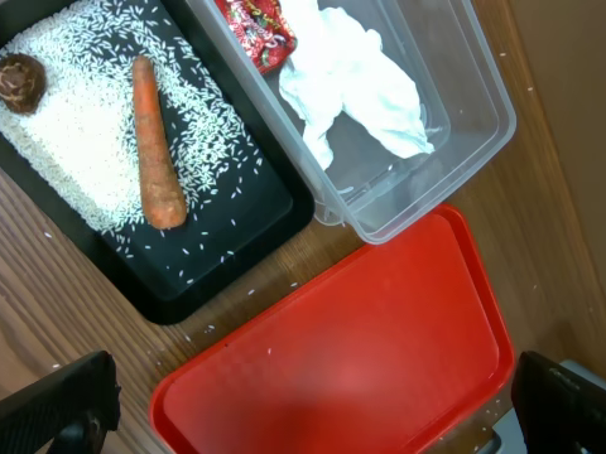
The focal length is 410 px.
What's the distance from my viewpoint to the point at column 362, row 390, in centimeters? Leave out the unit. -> 49.6
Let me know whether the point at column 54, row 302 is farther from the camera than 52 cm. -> nope
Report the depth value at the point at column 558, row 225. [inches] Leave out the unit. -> 21.5
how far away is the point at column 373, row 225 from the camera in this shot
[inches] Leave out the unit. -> 14.1
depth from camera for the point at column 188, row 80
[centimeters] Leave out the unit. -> 36.8
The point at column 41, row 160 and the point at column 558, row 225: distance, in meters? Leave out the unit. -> 0.606
